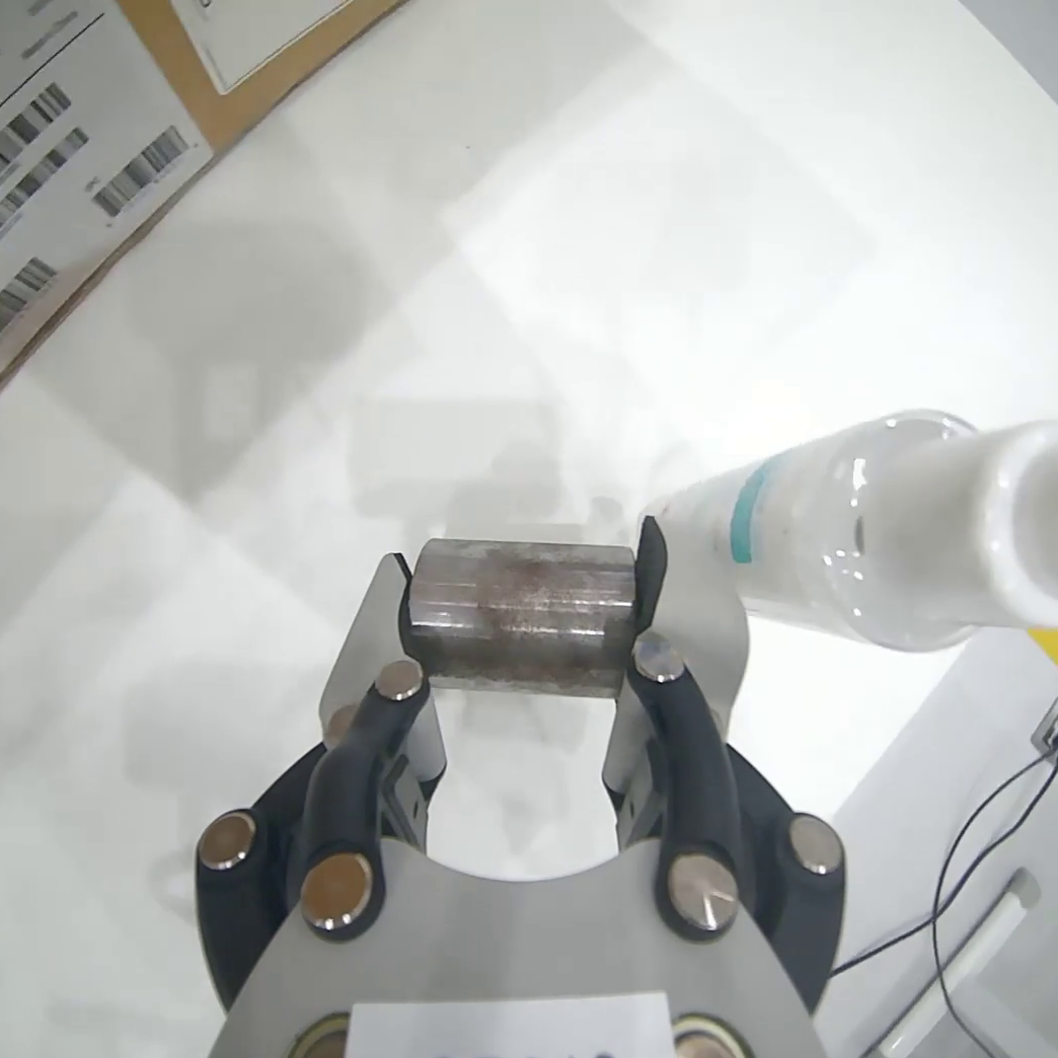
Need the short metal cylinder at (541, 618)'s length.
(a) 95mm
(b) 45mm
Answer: b
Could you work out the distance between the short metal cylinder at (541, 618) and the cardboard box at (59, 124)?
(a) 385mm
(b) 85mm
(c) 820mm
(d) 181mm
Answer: d
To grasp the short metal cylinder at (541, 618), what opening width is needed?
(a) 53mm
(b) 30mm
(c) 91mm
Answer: b
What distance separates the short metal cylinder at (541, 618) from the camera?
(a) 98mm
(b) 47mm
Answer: a
